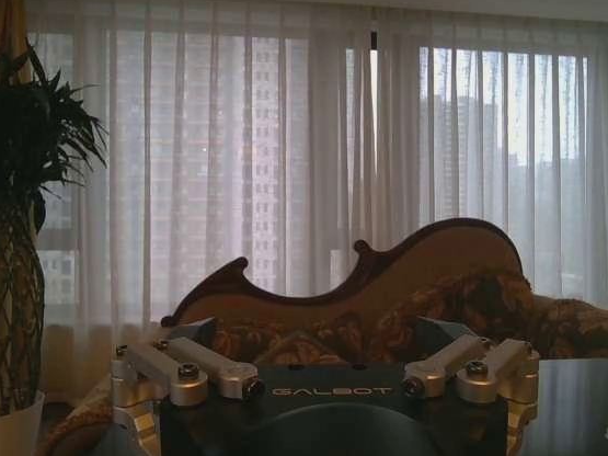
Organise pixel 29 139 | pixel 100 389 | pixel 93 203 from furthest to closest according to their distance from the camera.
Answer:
pixel 93 203 > pixel 29 139 > pixel 100 389

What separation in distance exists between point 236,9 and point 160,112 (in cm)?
76.2

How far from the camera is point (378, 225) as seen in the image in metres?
2.683

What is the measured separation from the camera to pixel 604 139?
2923mm

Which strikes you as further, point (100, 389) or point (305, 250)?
point (305, 250)

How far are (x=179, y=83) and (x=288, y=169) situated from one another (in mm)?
807

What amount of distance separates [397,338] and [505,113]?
6.116 feet

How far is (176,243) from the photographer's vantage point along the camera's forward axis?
2.488 metres

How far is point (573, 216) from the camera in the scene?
113.32 inches

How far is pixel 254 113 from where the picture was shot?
8.384 feet

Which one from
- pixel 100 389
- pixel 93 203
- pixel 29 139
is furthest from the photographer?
pixel 93 203

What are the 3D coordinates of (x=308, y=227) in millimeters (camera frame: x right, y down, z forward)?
(23, -4, 2607)

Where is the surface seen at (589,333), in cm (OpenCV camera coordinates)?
(101.4, 37.6, 154.2)

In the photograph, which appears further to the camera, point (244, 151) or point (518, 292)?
point (244, 151)

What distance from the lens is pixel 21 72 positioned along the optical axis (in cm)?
224.1

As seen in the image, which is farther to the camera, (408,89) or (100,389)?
(408,89)

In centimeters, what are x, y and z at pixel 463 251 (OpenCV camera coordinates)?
(75.1, 11.0, 204.6)

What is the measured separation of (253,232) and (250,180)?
1.023ft

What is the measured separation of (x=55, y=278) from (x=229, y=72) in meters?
1.558

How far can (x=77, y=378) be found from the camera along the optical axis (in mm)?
2428

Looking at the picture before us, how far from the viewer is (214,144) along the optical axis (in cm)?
251.9

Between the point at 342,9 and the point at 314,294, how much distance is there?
1749 millimetres

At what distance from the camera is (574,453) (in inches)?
18.01
